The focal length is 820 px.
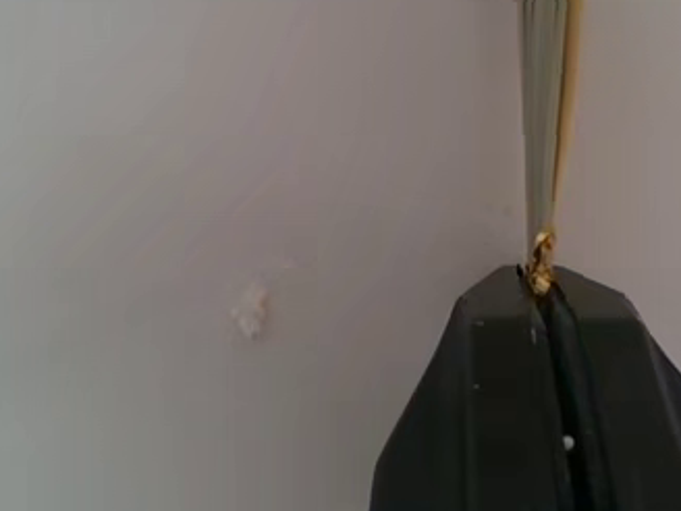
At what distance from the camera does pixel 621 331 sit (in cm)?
7.5

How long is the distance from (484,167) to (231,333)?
38 millimetres

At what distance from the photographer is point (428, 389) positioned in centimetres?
7.3

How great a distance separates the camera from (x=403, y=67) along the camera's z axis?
4.05 inches

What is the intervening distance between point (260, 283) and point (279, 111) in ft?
0.072

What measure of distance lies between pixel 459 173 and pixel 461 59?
0.014 metres

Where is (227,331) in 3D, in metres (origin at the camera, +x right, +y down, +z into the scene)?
(-0.014, 0.010, 0.106)

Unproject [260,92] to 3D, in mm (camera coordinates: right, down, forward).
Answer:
(-10, -21, 106)

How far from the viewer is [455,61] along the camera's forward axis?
0.101 meters

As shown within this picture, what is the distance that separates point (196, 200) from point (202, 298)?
0.041 feet

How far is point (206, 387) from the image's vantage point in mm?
105

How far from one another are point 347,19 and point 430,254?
32 millimetres

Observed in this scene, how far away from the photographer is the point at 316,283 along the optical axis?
0.105 metres

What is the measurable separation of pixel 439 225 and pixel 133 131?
0.040 metres

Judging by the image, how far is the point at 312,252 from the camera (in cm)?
10.5

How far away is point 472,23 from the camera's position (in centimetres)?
10.1

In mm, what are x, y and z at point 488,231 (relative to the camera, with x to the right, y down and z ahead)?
(19, -3, 102)

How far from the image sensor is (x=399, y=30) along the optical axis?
4.04 inches
